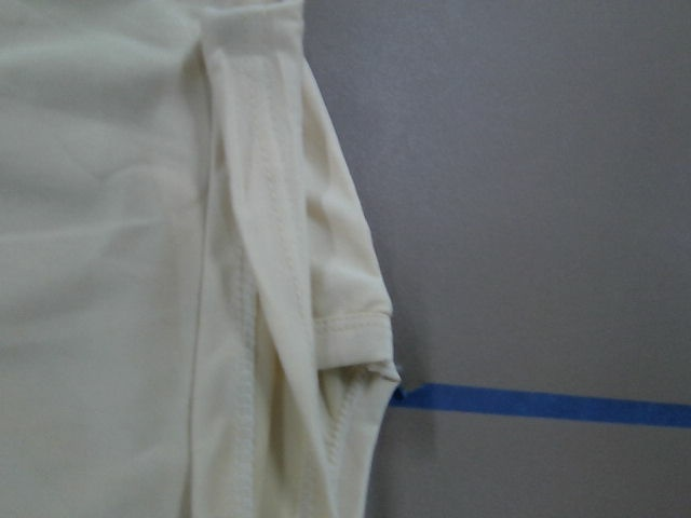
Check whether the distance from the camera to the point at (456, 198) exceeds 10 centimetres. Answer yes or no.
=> yes
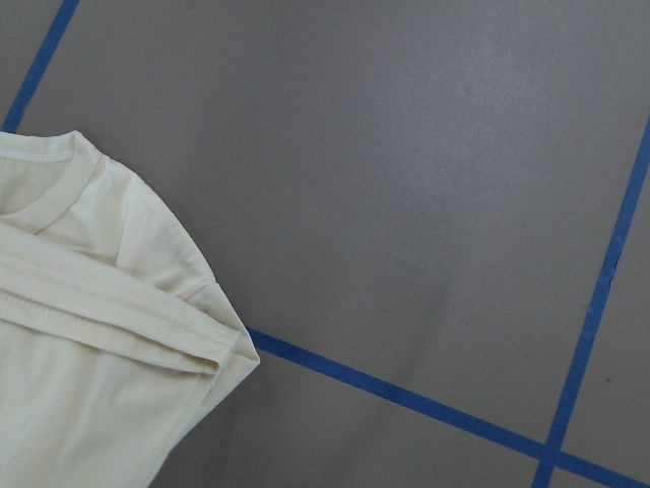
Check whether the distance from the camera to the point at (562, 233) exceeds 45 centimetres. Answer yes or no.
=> no
